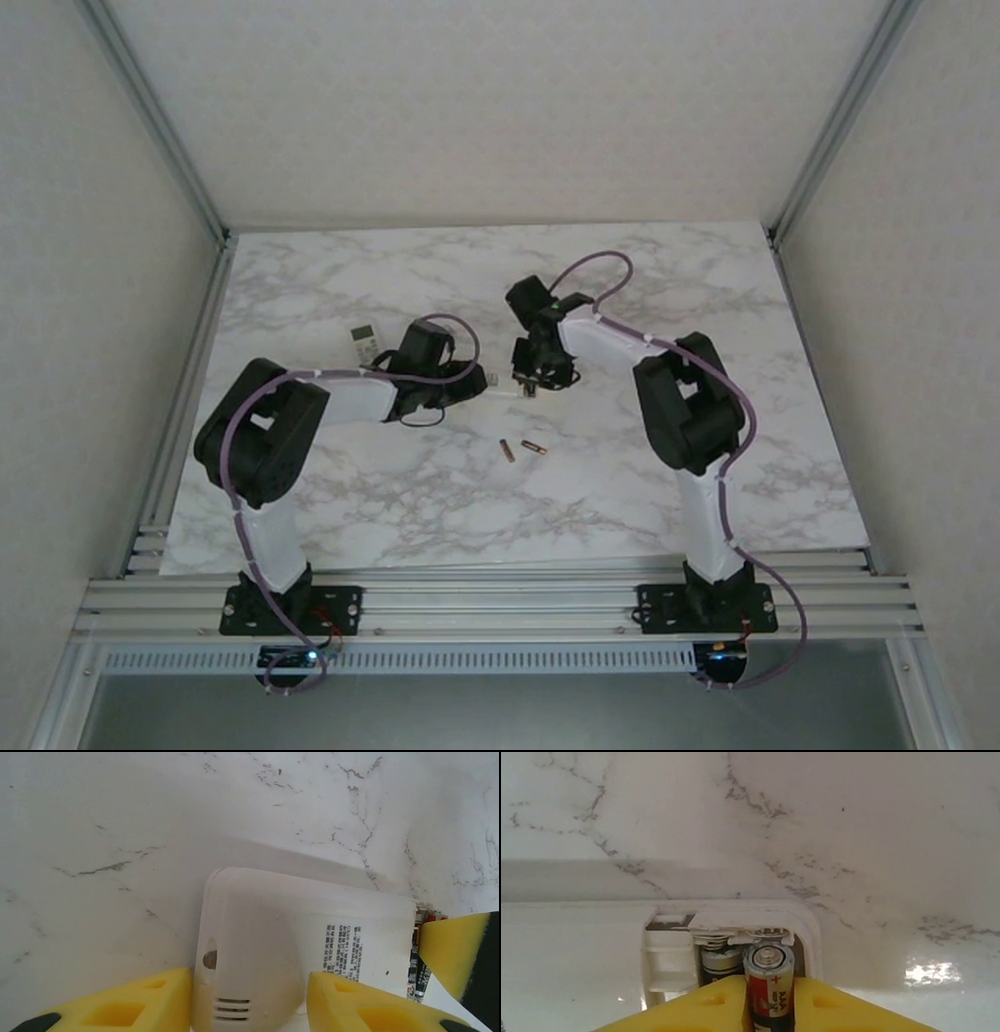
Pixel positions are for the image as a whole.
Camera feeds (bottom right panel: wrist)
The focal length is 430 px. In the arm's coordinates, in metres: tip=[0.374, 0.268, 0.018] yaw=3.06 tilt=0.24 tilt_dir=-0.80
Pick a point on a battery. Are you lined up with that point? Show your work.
Battery: at (769, 995)
Where the gripper would land: (769, 1001)
Gap right in the image ≈ 0.001 m
Gap up in the image ≈ 0.008 m
Image right, in the arm's axes = (cos(yaw), sin(yaw)) = (cos(3.06), sin(3.06)) = (-0.997, 0.082)
Image up, in the arm's axes = (-sin(yaw), cos(yaw)) = (-0.082, -0.997)
Move = gap right · image right + gap up · image up = 0.001 · (-0.997, 0.082) + 0.008 · (-0.082, -0.997) = (-0.002, -0.008) m
New position = tip + move = (0.374, 0.268) + (-0.002, -0.008) = (0.372, 0.260) m
Length of the move = √((-0.002)² + (-0.008)²) = 0.008 m
Lined up (within 0.02 m)? 0.008 < 0.02, so yes
